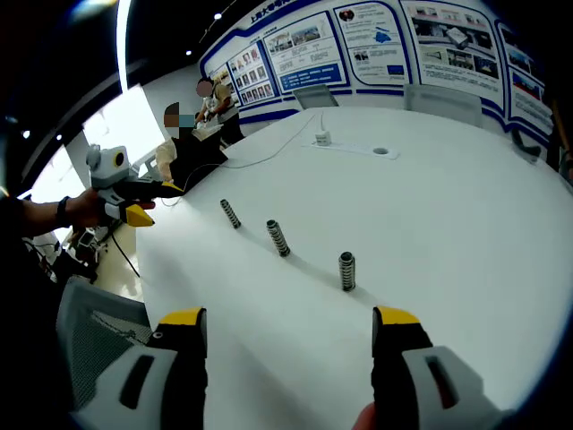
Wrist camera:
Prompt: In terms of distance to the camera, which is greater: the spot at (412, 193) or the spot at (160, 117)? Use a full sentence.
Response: Given the spot at (412, 193) and the spot at (160, 117), the farther one from the lens is the spot at (160, 117).

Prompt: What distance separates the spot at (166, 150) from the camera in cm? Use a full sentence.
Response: The camera is separated from the spot at (166, 150) by 89 cm.

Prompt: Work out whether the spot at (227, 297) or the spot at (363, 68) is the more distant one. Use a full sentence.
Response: As for the spot at (227, 297) and the spot at (363, 68), the farther away is the spot at (363, 68).

